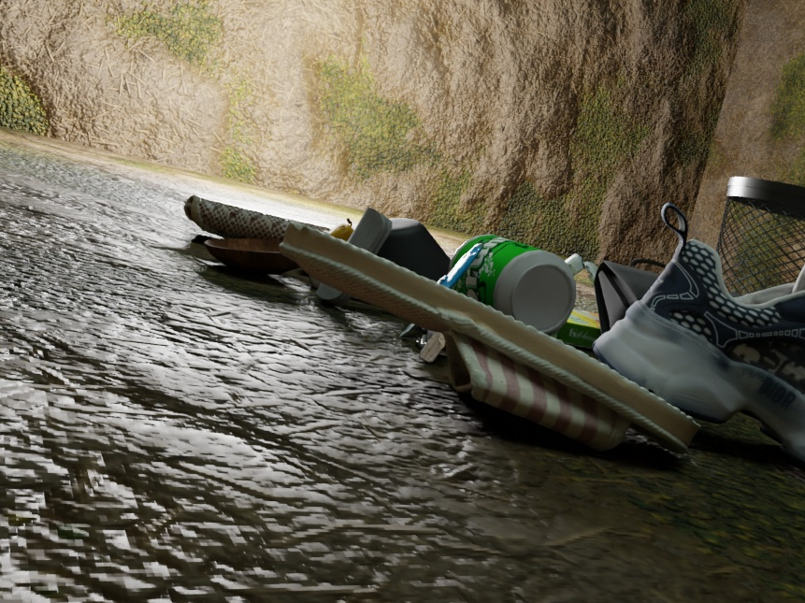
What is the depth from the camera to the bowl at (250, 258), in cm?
80.6
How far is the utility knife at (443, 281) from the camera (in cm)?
75.6
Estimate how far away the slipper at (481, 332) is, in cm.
49.6
